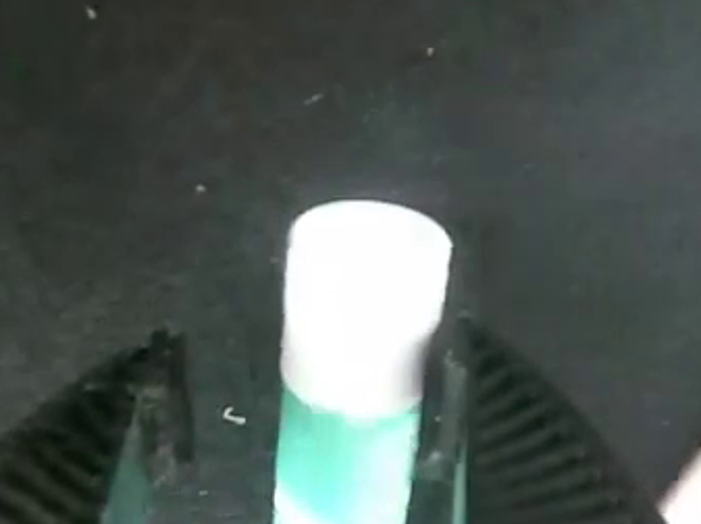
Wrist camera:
Give the 3D distance separating the spot at [639, 375] and the white cap at pixel [365, 306]. I need it in m. 0.047
depth check: the white cap at pixel [365, 306] vs the spot at [620, 379], which is farther spot at [620, 379]
Hey, which is nearer the camera, the spot at [61, 460] or the spot at [169, 518]? spot at [61, 460]
Could you estimate how far the spot at [329, 273] is from the camera? I need it in m. 0.125
Is the spot at [144, 150] out past 0.06 m from the camera? Return a boolean. true
If you measured straight from the spot at [138, 231] to the spot at [144, 150] with a ruler, what would you get? I need it in m. 0.013
